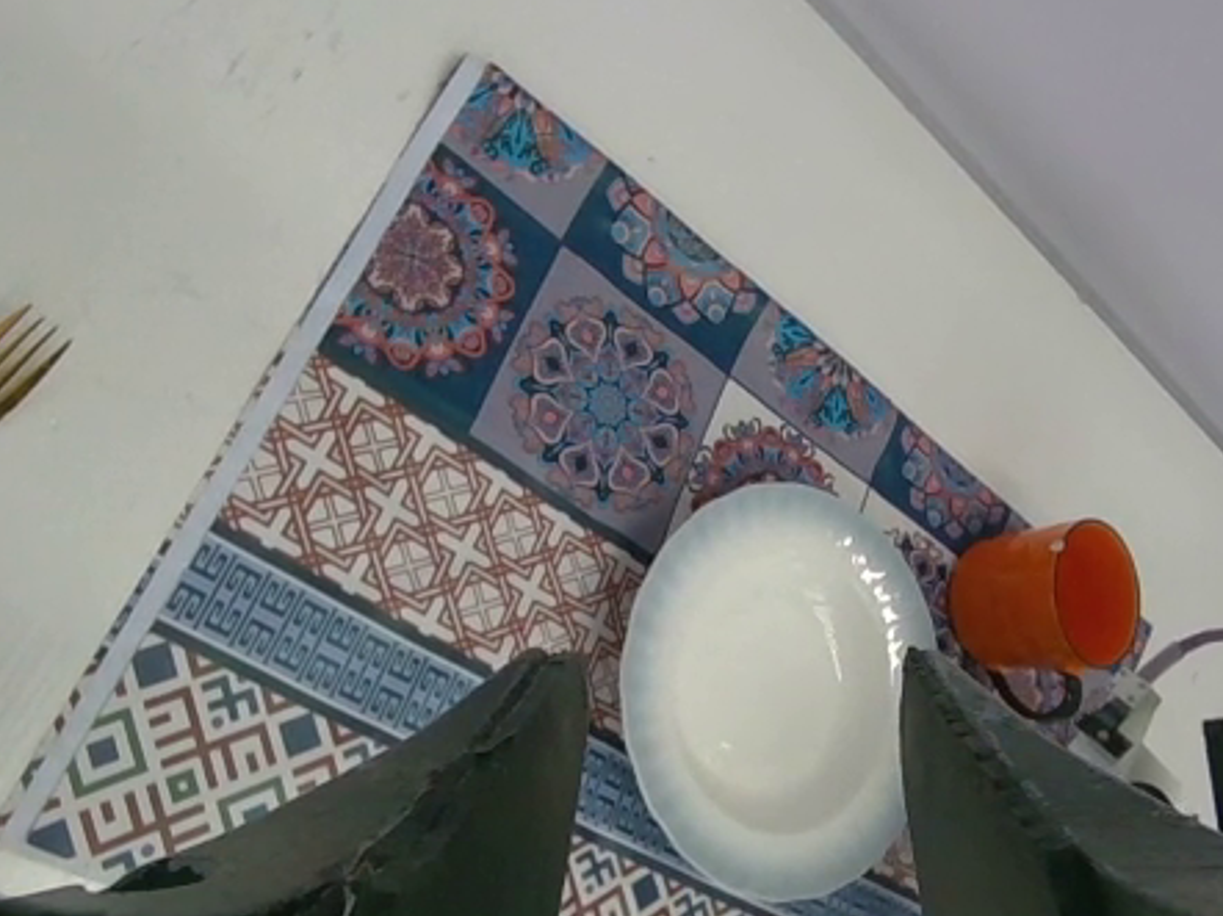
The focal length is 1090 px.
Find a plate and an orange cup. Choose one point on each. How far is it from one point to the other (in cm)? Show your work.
Plate: at (778, 684), depth: about 58.1 cm
Orange cup: at (1050, 596), depth: about 62.0 cm
Offset in the image plane: about 16.3 cm
Depth offset = 62.0 - 58.1 = 3.9 cm
Distance = sqrt(offset in the image plane^2 + depth offset^2) = sqrt(16.3^2 + 3.9^2) = 16.8 cm
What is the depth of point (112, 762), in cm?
39.8
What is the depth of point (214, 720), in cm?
42.1
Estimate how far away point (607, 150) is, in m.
0.565
